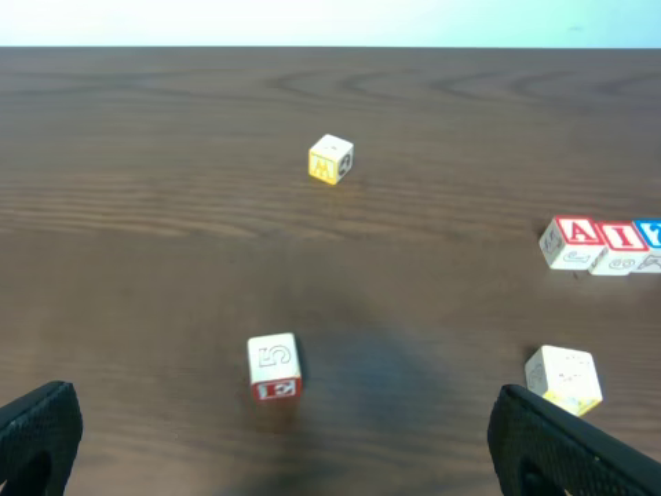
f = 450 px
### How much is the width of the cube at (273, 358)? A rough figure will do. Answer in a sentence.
The estimated width of the cube at (273, 358) is 31 mm.

